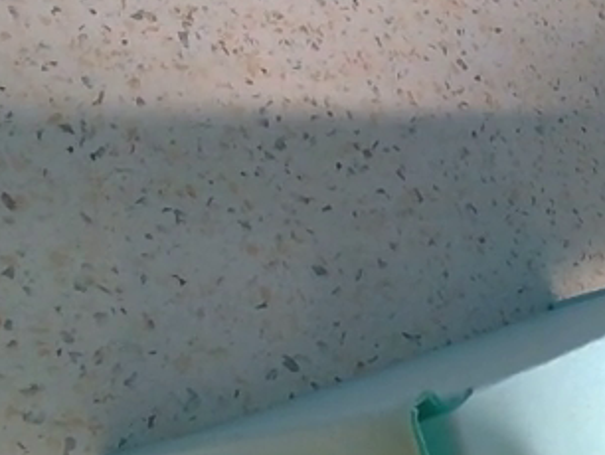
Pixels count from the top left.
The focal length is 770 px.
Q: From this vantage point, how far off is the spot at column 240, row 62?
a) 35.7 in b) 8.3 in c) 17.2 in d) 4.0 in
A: b
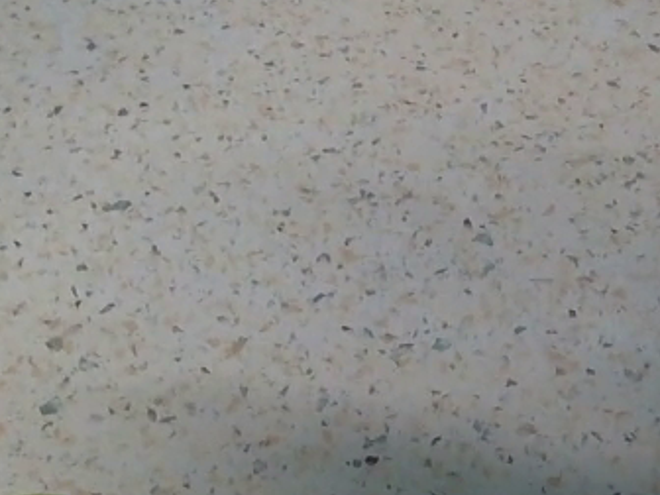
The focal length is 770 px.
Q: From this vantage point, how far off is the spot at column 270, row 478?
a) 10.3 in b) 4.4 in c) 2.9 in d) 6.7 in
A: d
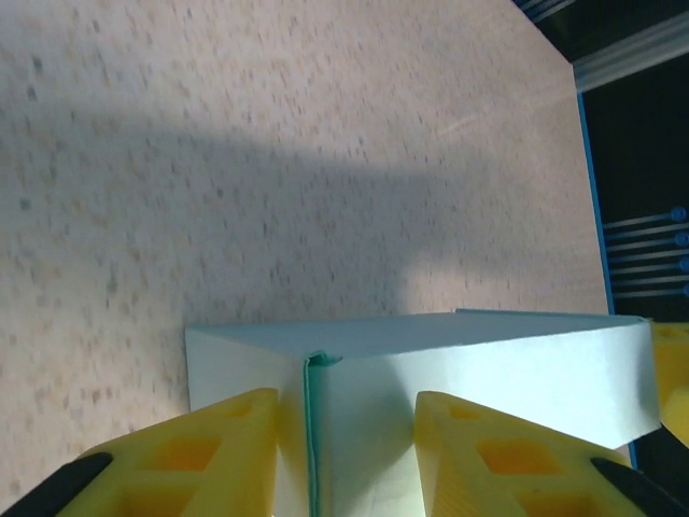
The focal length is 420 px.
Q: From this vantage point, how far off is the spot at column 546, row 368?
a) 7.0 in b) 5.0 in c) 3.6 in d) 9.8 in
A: b
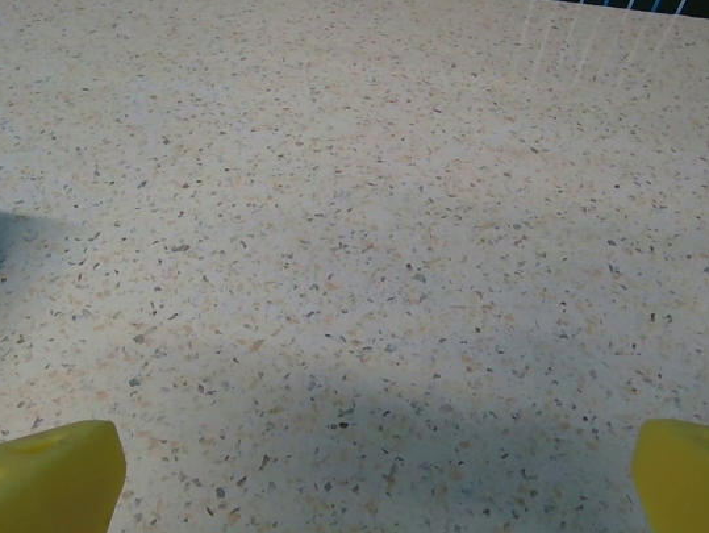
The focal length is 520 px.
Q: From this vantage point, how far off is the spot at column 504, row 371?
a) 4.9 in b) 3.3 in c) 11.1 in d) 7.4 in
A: d
